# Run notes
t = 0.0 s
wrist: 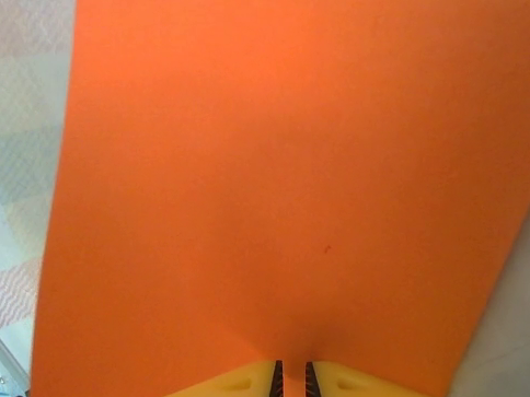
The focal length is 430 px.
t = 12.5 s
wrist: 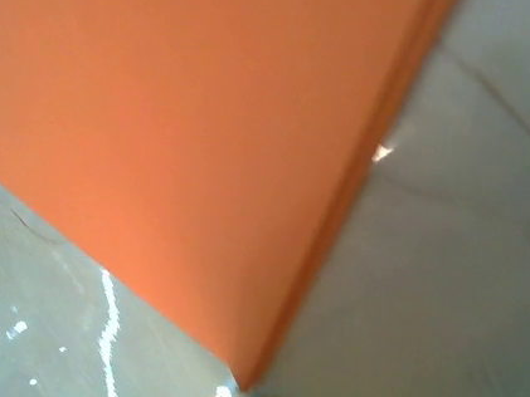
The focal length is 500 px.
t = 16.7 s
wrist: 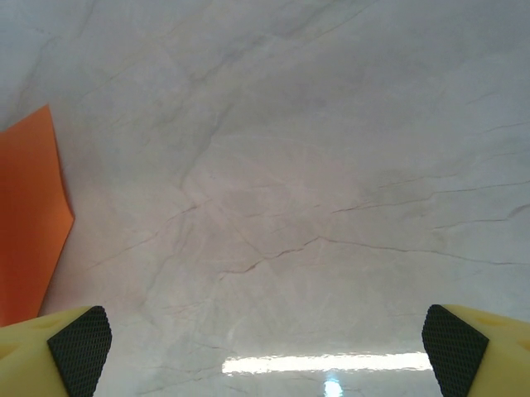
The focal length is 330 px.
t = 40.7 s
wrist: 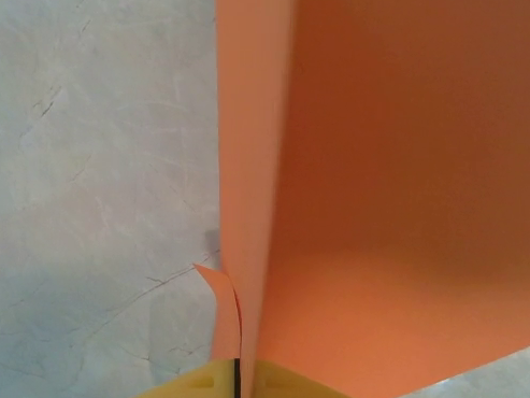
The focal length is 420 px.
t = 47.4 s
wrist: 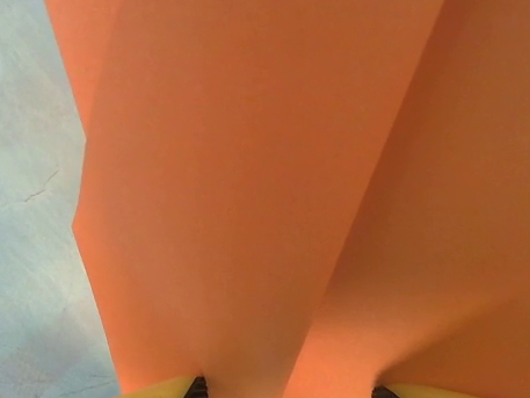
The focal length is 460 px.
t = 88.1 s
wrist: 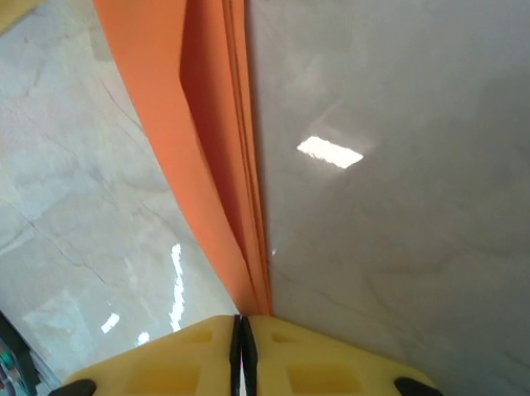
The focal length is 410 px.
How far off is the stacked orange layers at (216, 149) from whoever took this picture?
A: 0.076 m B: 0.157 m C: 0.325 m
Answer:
A
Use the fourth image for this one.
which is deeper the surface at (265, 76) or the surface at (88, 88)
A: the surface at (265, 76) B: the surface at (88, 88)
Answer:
B
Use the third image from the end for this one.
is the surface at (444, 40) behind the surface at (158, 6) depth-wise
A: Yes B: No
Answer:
B
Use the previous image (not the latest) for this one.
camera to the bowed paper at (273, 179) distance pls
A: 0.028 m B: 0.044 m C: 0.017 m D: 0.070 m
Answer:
D
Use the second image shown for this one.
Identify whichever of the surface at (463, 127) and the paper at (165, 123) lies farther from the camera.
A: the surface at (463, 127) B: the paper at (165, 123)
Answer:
B
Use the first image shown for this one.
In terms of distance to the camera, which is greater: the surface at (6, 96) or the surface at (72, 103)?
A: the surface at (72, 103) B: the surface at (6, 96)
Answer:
B
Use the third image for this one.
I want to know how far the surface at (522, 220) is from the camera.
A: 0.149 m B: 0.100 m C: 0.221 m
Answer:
A
